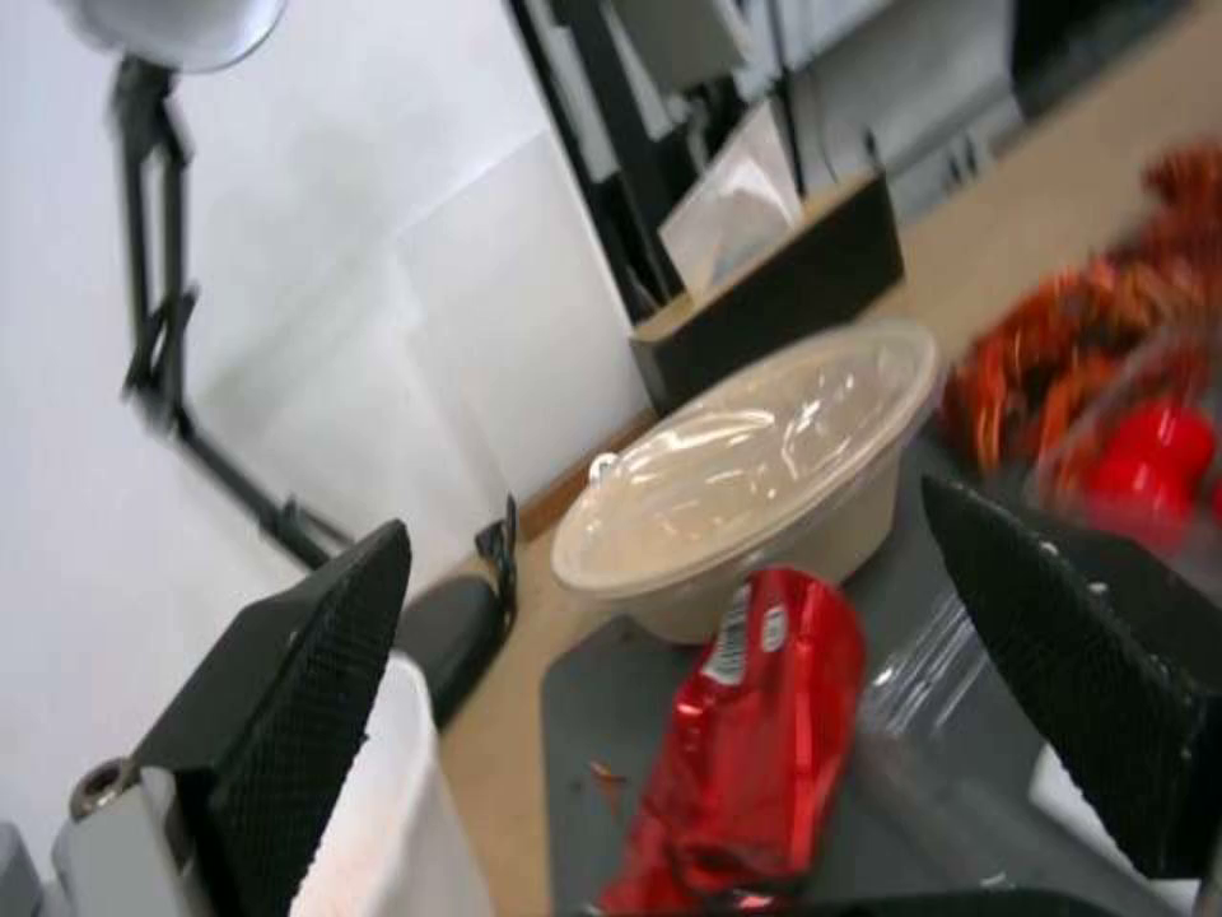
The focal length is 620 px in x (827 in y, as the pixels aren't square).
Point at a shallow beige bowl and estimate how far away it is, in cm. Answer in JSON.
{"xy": [750, 471], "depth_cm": 36.3}
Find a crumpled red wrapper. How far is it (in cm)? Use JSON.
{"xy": [750, 750], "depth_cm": 22.2}
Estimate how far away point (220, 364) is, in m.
0.54
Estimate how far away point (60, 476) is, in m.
0.52
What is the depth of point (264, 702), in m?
0.08
